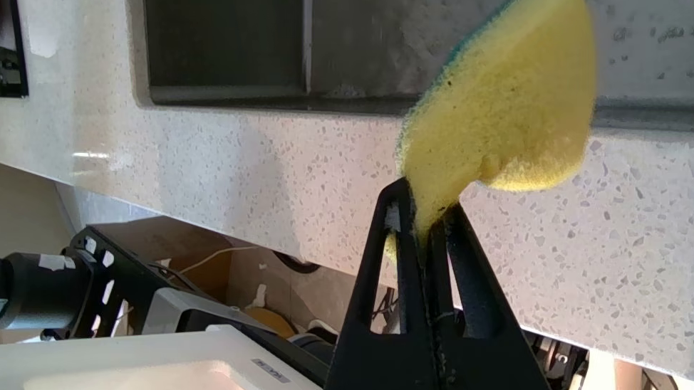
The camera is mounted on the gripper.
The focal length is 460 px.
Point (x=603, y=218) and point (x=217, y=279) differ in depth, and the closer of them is point (x=603, y=218).
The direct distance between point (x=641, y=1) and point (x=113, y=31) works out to 46.8 centimeters.
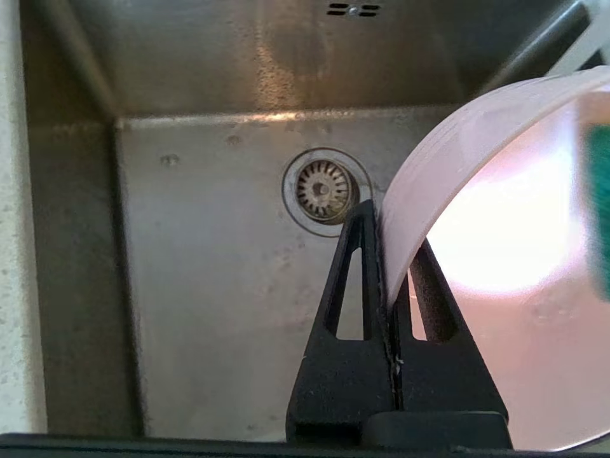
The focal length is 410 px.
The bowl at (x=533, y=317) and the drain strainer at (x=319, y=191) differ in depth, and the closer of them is the bowl.
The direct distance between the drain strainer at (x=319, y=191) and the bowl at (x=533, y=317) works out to 36.5 centimeters.
